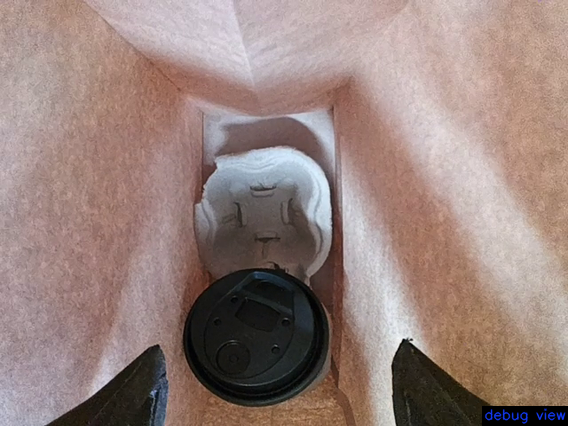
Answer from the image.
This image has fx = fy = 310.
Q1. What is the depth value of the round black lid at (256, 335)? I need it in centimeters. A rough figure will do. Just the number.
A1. 16

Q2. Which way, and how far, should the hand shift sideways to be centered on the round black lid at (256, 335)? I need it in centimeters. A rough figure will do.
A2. 1 to the left

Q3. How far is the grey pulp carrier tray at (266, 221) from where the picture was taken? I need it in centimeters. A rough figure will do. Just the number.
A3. 25

